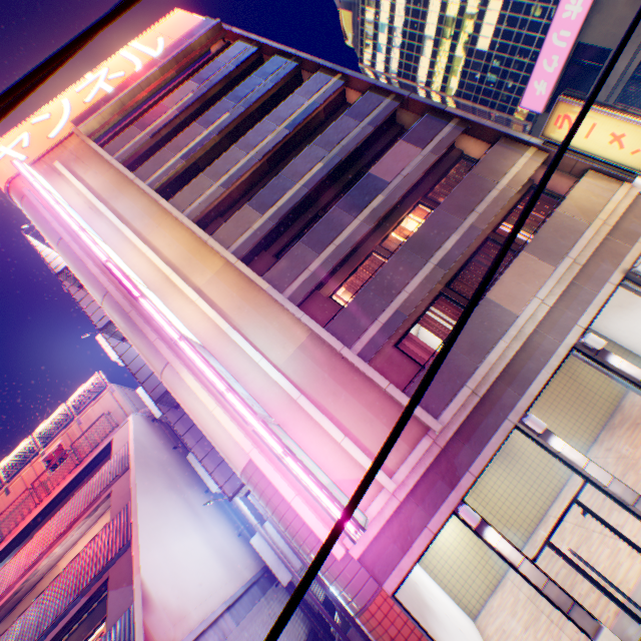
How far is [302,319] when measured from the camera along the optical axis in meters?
10.5

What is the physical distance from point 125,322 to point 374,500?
1067 centimetres

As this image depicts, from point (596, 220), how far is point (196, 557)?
17.5 meters

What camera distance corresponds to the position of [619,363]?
342 inches

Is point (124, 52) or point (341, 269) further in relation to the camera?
point (124, 52)

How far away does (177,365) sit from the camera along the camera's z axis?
10672 millimetres

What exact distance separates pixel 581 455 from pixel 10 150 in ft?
94.3

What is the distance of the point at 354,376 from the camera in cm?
979

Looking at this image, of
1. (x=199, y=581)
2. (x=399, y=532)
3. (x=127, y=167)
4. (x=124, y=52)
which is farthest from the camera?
(x=124, y=52)

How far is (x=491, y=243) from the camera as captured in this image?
12.3 m

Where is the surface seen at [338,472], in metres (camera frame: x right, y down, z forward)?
(0.48, 4.19, 8.84)

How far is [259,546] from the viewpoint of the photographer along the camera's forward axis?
12875 mm

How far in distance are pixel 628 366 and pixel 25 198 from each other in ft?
84.0

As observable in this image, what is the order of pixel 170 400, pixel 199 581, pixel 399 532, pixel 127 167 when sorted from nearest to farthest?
pixel 399 532 → pixel 199 581 → pixel 170 400 → pixel 127 167

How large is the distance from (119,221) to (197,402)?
9.09 meters

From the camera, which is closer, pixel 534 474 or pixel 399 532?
pixel 399 532

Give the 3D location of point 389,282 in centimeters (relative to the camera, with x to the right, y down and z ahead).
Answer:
(227, -124, 1060)

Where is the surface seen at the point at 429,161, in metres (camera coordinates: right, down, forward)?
(4.16, -6.08, 12.27)

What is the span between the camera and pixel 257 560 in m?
14.1

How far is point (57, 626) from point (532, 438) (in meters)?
15.1

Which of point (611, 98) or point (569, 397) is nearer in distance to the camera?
point (569, 397)

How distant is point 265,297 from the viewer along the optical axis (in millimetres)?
11438

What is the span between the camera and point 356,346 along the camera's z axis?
9969 mm
